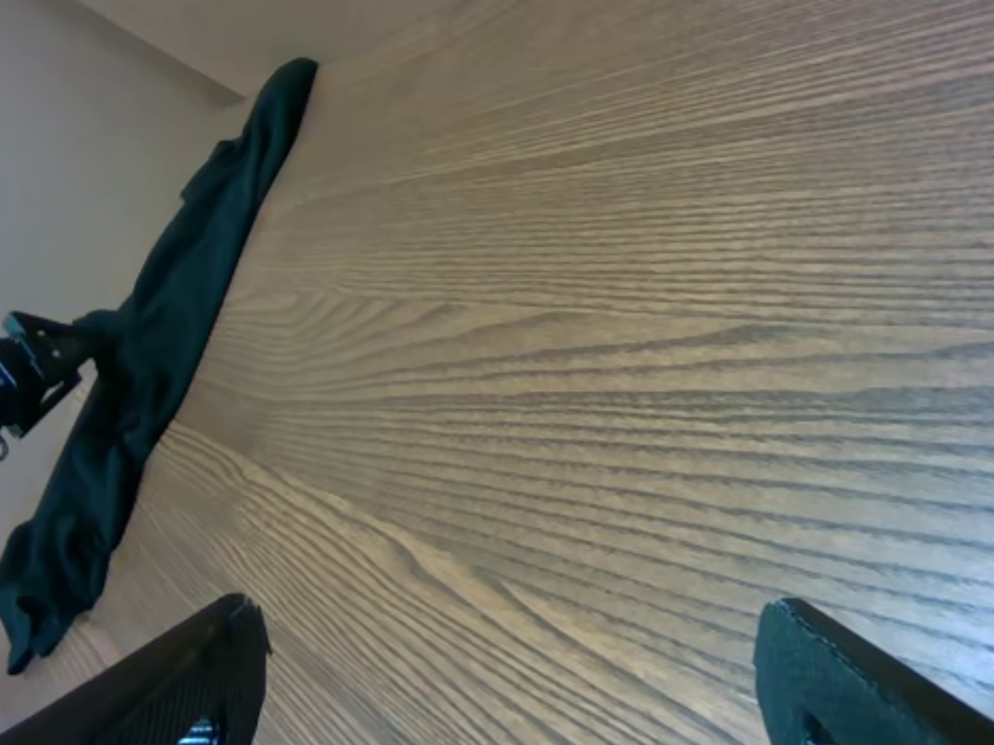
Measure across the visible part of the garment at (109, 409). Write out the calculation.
True size ≈ 50.1 cm
Opposite edges: (11, 641), (224, 141)
Size in pixels = √((224 - 11)² + (641 - 141)²) = 543 px
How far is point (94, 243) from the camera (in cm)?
82.4
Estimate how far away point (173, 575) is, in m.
0.476
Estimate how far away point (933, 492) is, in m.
0.192
